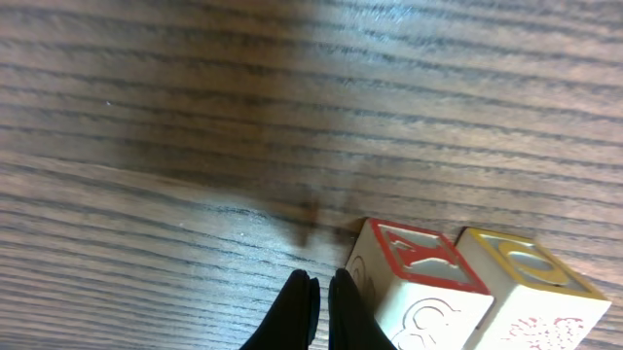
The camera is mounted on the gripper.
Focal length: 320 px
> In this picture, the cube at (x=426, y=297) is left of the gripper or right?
right
